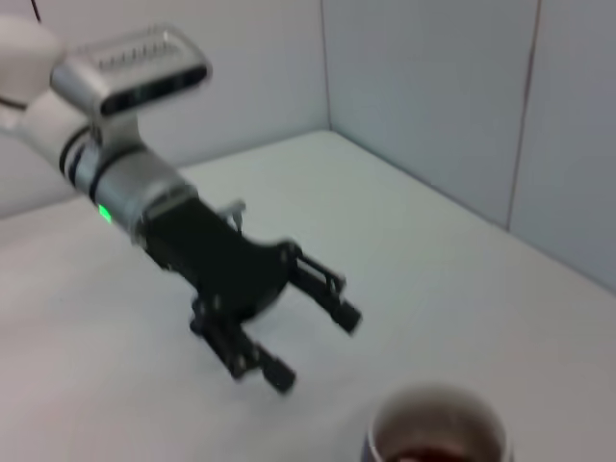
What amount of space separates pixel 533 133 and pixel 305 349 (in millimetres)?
294

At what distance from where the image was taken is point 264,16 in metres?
0.798

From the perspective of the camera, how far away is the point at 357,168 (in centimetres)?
79.8

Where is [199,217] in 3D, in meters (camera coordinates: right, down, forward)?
(-0.076, -0.010, 0.383)

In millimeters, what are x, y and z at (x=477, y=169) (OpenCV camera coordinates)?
(179, -68, 641)

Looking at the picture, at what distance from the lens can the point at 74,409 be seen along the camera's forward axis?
1.531 ft

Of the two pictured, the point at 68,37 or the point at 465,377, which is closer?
the point at 465,377

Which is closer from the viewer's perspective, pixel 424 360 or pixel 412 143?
pixel 424 360

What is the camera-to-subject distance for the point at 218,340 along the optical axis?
331 mm

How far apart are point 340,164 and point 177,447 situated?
47.9 centimetres

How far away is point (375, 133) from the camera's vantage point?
0.795 meters

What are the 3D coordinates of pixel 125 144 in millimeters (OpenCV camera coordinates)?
(-126, -58, 390)

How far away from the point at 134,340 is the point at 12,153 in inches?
13.93

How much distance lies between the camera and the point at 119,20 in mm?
724

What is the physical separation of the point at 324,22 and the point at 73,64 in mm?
536

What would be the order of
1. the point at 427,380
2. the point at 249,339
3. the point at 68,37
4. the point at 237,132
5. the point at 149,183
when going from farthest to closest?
the point at 237,132 → the point at 68,37 → the point at 427,380 → the point at 149,183 → the point at 249,339

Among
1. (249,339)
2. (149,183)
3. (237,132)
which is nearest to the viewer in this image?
(249,339)

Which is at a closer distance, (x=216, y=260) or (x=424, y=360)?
(x=216, y=260)

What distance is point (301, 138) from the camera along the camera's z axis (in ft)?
2.962

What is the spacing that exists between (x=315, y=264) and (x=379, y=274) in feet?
0.756

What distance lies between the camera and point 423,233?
0.648 m

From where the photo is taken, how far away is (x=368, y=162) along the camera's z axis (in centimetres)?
81.3

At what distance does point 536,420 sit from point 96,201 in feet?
1.138
